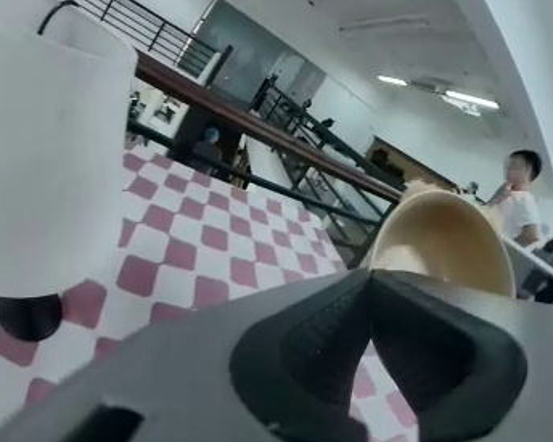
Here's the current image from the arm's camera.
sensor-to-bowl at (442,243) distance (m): 0.13
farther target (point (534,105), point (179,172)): point (534,105)
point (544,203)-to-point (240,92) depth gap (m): 3.08
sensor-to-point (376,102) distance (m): 5.78
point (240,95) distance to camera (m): 5.62
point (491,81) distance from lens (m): 2.61
